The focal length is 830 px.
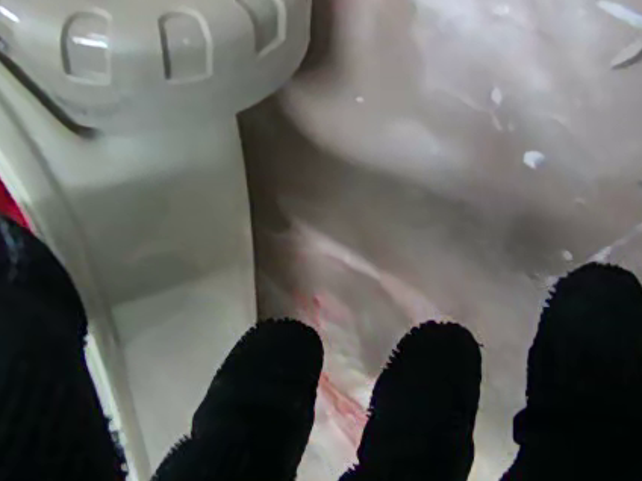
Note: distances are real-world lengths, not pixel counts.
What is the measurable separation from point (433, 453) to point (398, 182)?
0.06 meters

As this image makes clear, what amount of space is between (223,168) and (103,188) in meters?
0.03

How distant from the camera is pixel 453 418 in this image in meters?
0.13

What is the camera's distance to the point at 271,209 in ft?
0.67

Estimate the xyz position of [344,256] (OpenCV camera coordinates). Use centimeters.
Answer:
(0.5, 0.4, 19.7)

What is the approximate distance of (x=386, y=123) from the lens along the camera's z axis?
0.16m

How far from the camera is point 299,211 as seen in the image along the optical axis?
0.650 ft

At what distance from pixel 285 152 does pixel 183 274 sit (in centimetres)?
5.7

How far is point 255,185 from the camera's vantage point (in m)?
0.20

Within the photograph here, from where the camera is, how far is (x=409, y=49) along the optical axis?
149 mm

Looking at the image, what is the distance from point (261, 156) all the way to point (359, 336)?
0.05 meters

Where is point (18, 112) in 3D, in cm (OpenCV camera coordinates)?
(-4.3, -1.8, 11.4)

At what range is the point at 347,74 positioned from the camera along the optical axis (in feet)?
0.53

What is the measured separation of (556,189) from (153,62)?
0.241 feet

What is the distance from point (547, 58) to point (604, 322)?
43 millimetres

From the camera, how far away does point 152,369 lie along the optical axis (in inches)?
5.57

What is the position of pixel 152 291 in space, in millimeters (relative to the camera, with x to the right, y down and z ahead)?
(-28, 8, 135)

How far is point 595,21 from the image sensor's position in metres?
0.12
